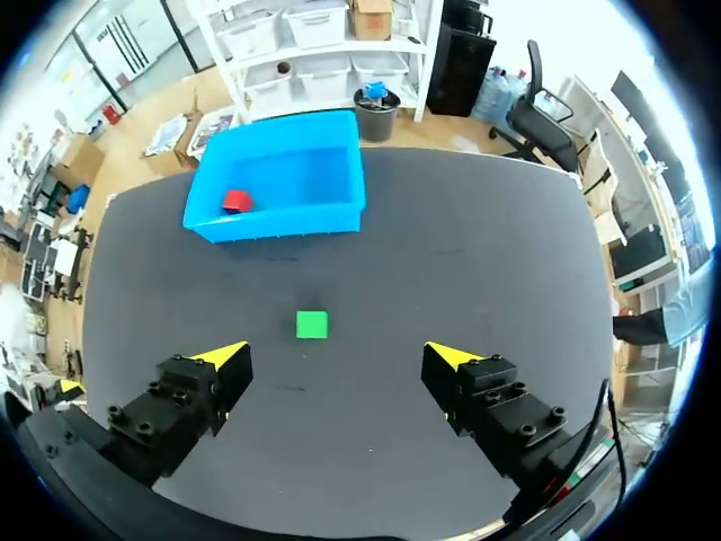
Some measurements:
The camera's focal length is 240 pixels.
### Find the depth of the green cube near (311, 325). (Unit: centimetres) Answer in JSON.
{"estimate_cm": 24.3}

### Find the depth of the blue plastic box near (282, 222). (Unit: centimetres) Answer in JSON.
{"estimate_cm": 26.5}

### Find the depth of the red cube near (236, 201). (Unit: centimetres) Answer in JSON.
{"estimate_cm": 29.3}

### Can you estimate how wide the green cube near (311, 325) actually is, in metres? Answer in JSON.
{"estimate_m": 0.035}

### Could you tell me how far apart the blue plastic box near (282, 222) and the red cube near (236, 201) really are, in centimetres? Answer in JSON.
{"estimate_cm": 9.0}

